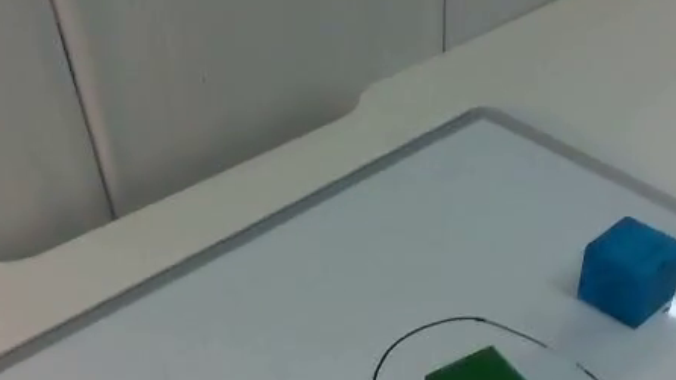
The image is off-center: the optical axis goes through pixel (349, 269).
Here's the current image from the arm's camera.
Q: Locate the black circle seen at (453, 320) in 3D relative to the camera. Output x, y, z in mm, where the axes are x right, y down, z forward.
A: (74, 36, 660)
